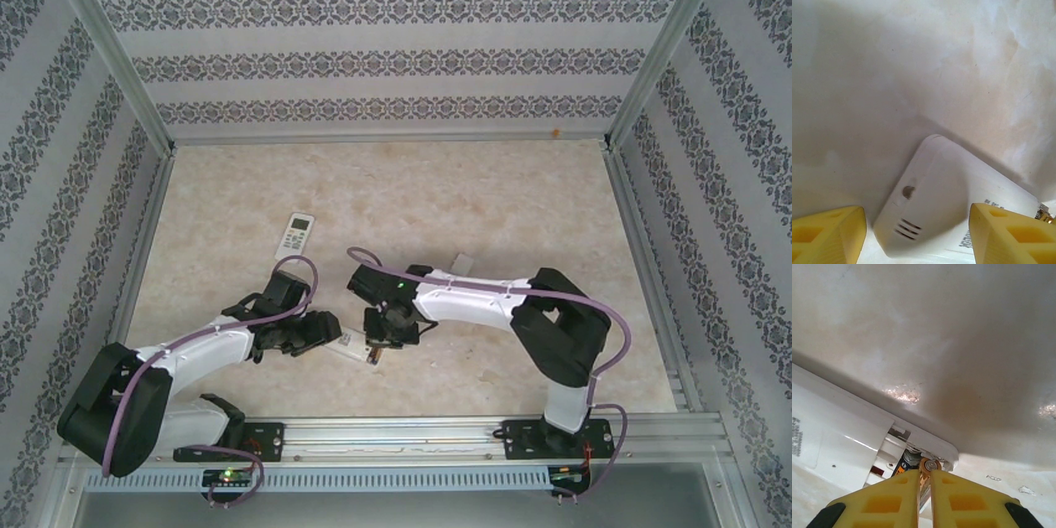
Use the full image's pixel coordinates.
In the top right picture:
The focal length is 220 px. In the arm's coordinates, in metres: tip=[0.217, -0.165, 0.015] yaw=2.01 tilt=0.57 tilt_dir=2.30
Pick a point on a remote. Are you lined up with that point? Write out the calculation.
Remote: at (944, 192)
Going straight down, the gripper lands at: (915, 212)
Gap right in the picture ≈ 0.011 m
Gap up in the picture ≈ 0.010 m
Picture right, in the arm's axes = (cos(yaw), sin(yaw)) = (cos(2.01), sin(2.01)) = (-0.425, 0.905)
Picture up, in the arm's axes = (-sin(yaw), cos(yaw)) = (-0.905, -0.425)
Move = gap right × picture right + gap up × picture up = 0.011 × (-0.425, 0.905) + 0.010 × (-0.905, -0.425) = (-0.014, 0.006) m
Goal = tip + move = (0.217, -0.165) + (-0.014, 0.006) = (0.203, -0.159) m
Distance to move = √((-0.014)² + 0.006²) = 0.015 m
Lined up (within 0.02 m)? 0.015 < 0.02, so yes
